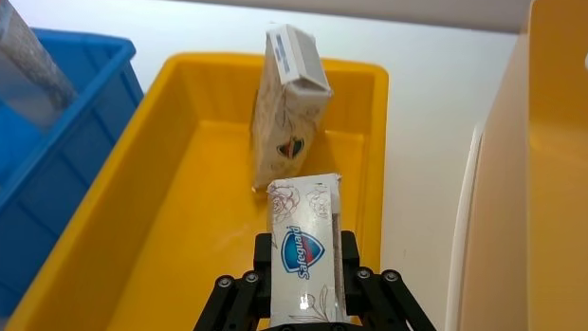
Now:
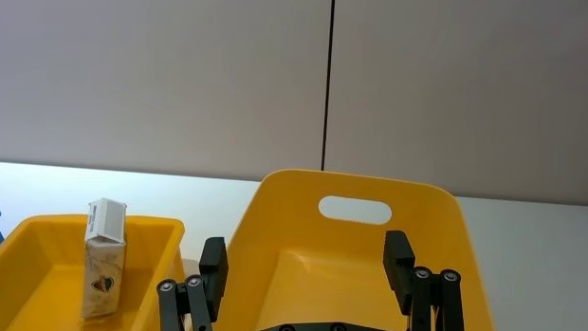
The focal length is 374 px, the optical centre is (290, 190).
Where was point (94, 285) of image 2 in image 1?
[280, 148]
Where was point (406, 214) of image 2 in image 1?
out of view
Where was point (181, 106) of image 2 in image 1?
out of view
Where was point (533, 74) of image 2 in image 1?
out of view
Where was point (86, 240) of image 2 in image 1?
[284, 83]
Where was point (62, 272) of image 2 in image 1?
[211, 130]
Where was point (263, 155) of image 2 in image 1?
out of view
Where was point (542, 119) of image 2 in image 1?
out of view
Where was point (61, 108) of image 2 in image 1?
out of view
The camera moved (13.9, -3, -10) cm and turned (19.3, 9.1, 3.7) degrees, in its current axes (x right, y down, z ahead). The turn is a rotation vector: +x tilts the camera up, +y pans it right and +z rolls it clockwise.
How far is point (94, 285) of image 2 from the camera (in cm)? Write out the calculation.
Same point in image 1: (280, 148)
Lens distortion: small
Corrected for the turn = (280, 148) rotated by (-19.3, -9.1, -3.7) degrees = (220, 279)
Parallax in x = 220 - 94 = 126 px
Pixels from centre = 220 - 290 = -70 px
Depth = (focal length * move right - pixels from centre * move ahead) / parallax = (374 * 13.9 - (-70) * (-10)) / 126 = (5198.6 - 700) / 126 = 4498.6 / 126 = 35.7 cm
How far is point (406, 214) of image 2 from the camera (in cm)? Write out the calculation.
Same point in image 1: out of view, so can't triangulate
Depth by eye ~ 41.7 cm
